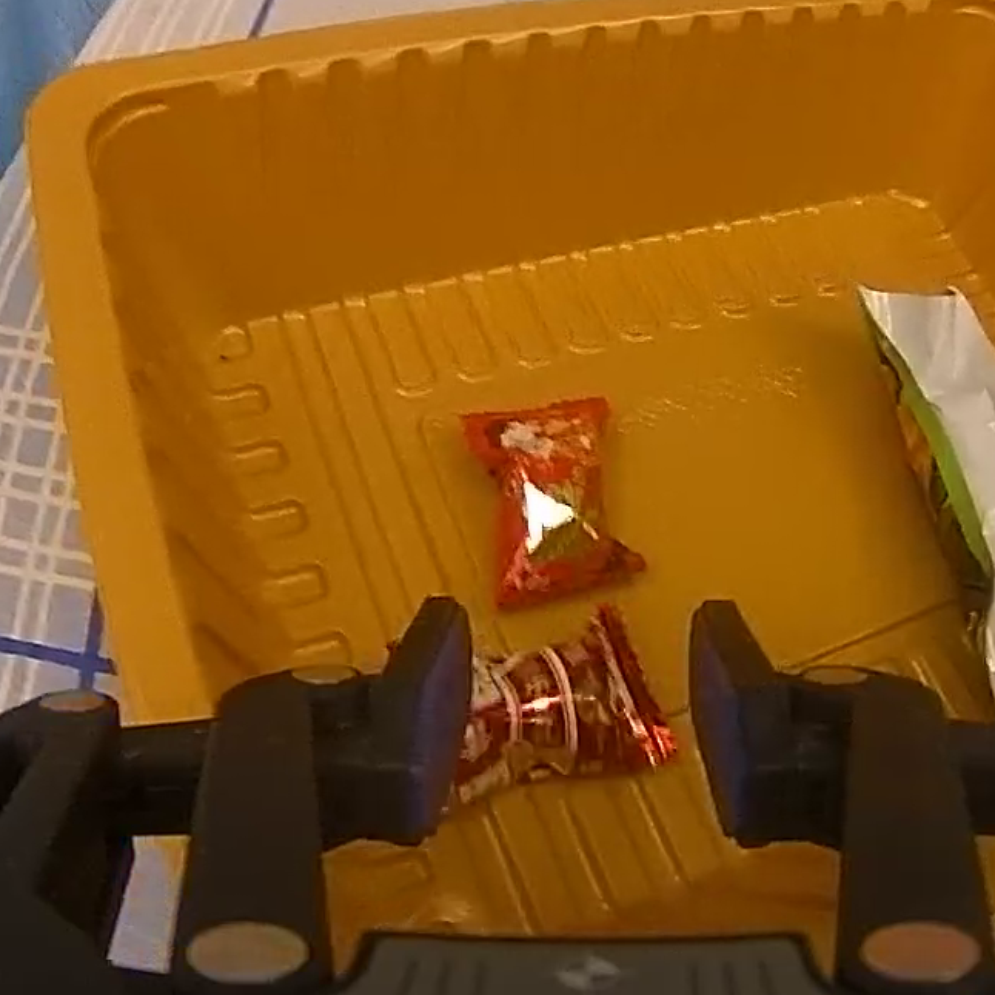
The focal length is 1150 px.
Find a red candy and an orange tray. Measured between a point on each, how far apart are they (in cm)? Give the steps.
Red candy: at (541, 458), depth ≈ 24.5 cm
Orange tray: at (310, 250), depth ≈ 26.7 cm
Difference in the image plane ≈ 7.3 cm
Depth difference = 26.7 - 24.5 = 2.2 cm
Straight-line distance = √(difference in the image plane² + depth difference²) = √(7.3² + 2.2²) = 7.6 cm
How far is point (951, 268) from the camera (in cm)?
33.1
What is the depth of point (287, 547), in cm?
23.9
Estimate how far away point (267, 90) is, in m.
0.24
